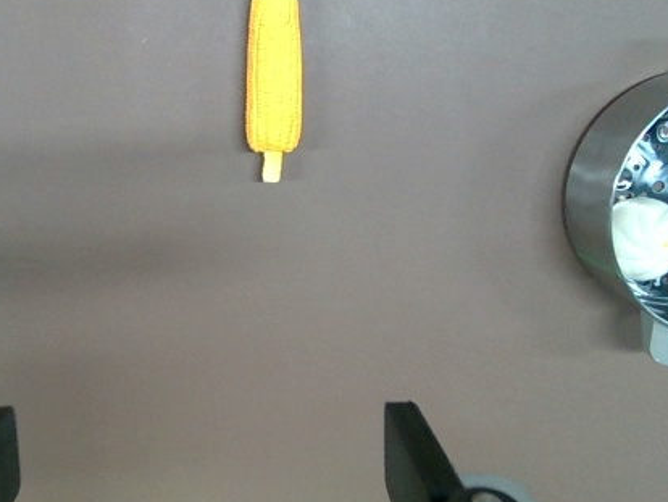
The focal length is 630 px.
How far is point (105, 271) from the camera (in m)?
0.62
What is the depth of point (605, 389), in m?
0.64
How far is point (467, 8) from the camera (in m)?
0.57
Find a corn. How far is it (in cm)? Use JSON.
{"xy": [275, 29], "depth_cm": 53.8}
